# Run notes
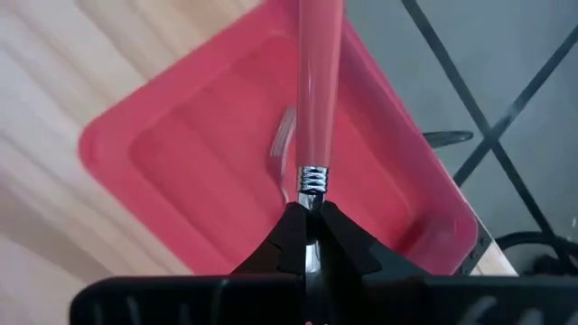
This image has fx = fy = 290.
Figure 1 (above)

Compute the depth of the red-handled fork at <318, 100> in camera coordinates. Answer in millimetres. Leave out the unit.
104

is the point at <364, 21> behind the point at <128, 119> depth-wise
Yes.

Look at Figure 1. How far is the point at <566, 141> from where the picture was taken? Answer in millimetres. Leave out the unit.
1780

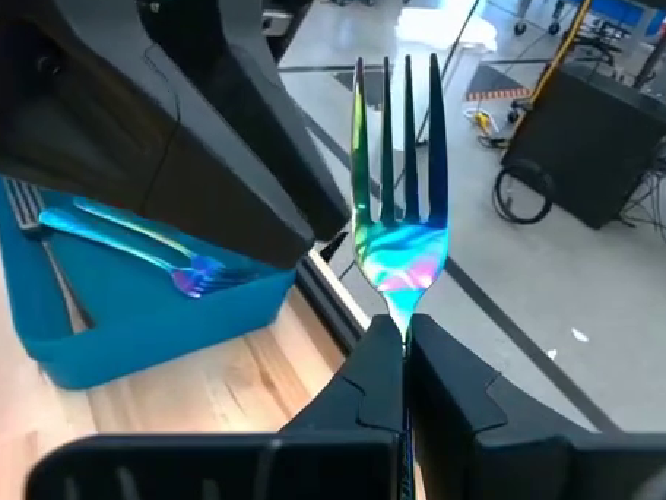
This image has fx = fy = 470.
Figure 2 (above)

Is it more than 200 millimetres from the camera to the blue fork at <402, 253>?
No.

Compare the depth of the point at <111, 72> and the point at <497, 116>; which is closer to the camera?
point at <111, 72>

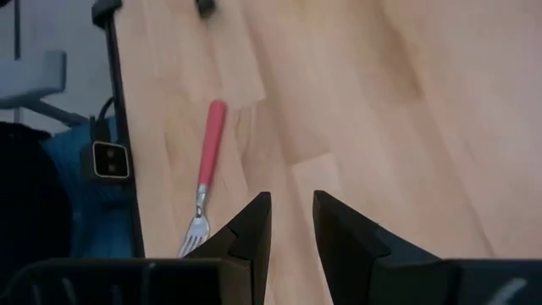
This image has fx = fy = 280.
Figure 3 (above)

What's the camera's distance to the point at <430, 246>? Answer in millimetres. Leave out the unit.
220

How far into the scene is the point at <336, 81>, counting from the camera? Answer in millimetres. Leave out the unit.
270

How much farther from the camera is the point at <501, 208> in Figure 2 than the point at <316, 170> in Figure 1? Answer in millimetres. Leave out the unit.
2015

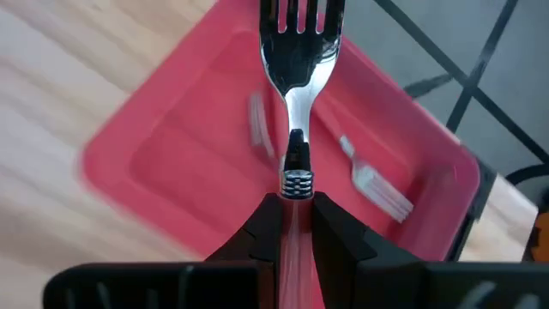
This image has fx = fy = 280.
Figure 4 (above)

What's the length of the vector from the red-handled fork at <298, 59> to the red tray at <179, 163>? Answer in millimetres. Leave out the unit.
155

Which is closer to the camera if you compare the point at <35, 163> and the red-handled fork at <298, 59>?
red-handled fork at <298, 59>

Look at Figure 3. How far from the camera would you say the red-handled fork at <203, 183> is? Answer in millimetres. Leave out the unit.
299

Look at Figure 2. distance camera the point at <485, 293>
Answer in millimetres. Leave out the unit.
1730

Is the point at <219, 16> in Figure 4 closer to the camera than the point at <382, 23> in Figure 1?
Yes.

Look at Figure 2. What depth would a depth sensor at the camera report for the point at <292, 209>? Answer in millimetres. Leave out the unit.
107

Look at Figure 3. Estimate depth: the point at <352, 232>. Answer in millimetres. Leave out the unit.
70

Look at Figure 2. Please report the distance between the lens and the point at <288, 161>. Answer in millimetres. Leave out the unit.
122

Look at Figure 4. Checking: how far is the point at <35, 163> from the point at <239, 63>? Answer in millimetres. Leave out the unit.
175

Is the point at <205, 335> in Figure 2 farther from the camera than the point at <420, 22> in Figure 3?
Yes.

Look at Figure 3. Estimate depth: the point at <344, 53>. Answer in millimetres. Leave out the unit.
272

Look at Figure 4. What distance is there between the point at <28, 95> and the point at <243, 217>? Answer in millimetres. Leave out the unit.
186

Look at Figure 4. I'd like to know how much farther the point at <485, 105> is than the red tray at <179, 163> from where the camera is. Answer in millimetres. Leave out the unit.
1320

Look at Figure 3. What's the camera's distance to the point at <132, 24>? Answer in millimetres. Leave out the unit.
395

